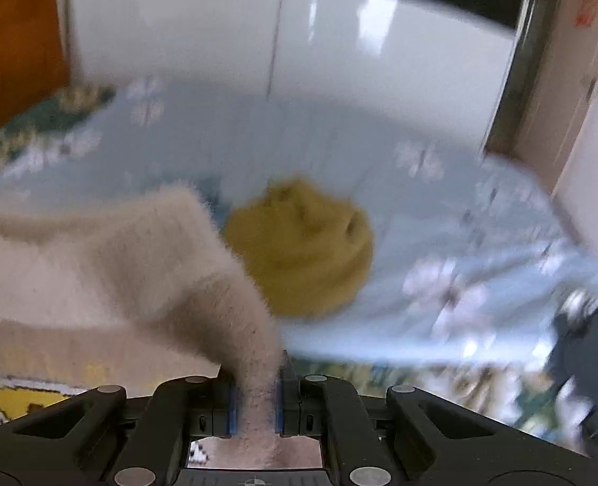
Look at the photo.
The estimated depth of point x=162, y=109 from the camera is 1.29 m.
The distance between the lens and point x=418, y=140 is 1.43 m.
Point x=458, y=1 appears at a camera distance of 1.34 m.
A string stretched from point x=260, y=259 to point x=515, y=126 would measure 3.25 m.
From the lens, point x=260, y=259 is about 0.67 m away.
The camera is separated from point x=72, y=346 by 0.12 m.
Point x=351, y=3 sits 1.43 m from the camera.
